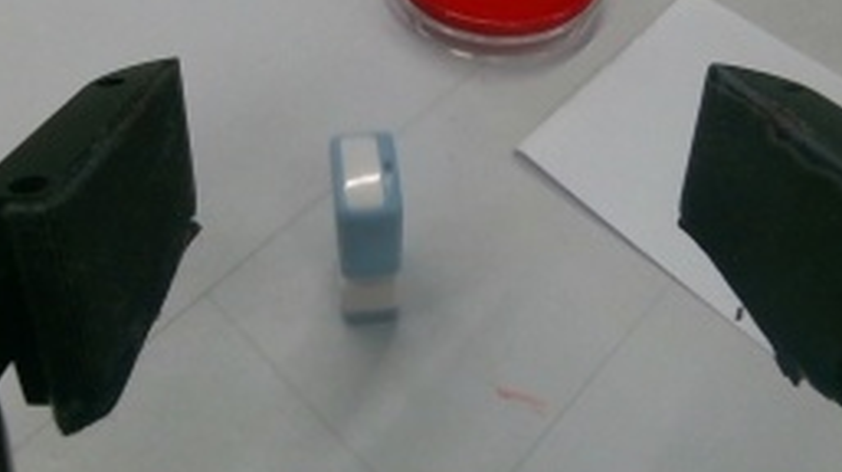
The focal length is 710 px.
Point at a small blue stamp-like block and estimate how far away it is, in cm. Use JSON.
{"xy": [368, 224], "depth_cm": 14.9}
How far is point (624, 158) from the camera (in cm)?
22.1
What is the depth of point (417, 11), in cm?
24.1
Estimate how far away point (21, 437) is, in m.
0.177
